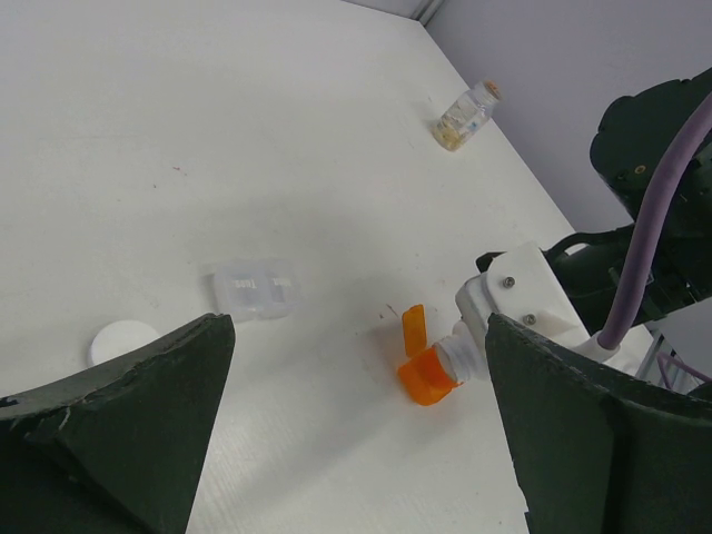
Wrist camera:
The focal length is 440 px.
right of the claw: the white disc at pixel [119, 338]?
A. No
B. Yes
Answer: A. No
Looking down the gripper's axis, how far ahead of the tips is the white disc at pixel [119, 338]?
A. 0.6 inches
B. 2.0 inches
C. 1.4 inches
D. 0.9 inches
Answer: B. 2.0 inches
